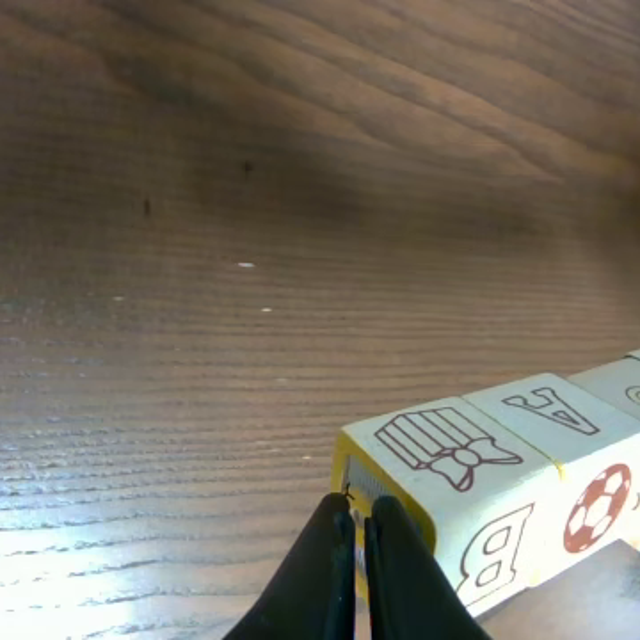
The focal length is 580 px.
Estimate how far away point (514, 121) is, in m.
0.272
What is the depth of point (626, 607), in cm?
32.1
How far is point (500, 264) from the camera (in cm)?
27.0
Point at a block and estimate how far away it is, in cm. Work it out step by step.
Position in the image: (432, 454)
Opposite edges: (362, 422), (538, 558)
Size in pixels = sqrt((538 - 362)^2 + (558 - 422)^2) = 222 px
Physical size: about 4.0 cm
Distance from the camera = focal length * physical size / size in pixels = 580 * 4.0 / 222 = 10.5 cm
